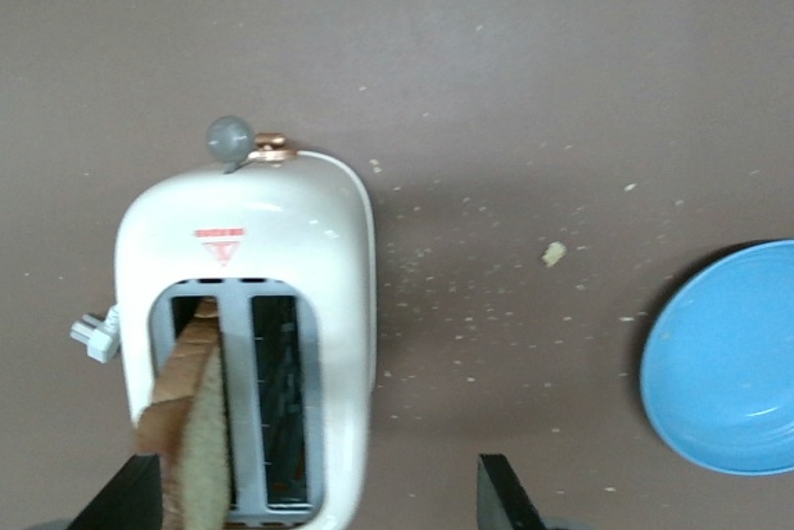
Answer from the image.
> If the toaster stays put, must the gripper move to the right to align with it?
No
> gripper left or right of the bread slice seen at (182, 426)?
Right
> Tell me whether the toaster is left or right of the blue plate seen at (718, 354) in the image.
Left
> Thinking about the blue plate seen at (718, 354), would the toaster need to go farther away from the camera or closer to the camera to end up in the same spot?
Farther
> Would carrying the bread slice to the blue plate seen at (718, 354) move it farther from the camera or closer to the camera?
Farther
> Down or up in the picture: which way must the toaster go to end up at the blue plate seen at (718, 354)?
Down
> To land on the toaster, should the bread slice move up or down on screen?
Up
